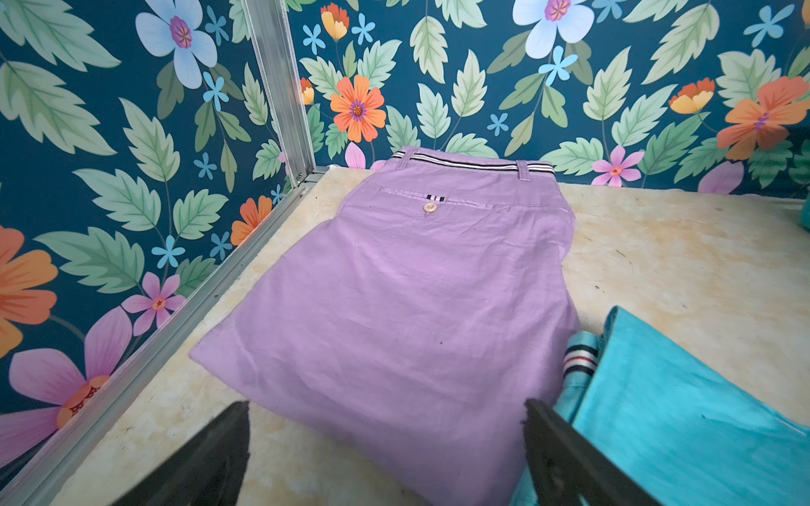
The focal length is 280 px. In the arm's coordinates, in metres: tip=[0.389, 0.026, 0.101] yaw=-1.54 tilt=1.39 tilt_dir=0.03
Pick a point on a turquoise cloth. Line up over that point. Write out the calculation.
Turquoise cloth: pixel (693, 438)
Where the gripper would land: (402, 500)
Offset right in the picture ~ 0.148 m
Offset up in the picture ~ 0.013 m
Picture right, in the arm's axes = (cos(yaw), sin(yaw)) = (cos(-1.54), sin(-1.54)) = (0.031, -1.000)
Picture up, in the arm's axes = (-sin(yaw), cos(yaw)) = (1.000, 0.031)
Move = offset right * picture right + offset up * picture up = 0.148 * (0.031, -1.000) + 0.013 * (1.000, 0.031) = (0.018, -0.148) m
New position = tip + move = (0.389, 0.026) + (0.018, -0.148) = (0.407, -0.122) m
Distance to move = sqrt(0.018**2 + (-0.148)**2) = 0.149 m
Lined up before moving (within 0.02 m)? 0.149 >= 0.02, so no
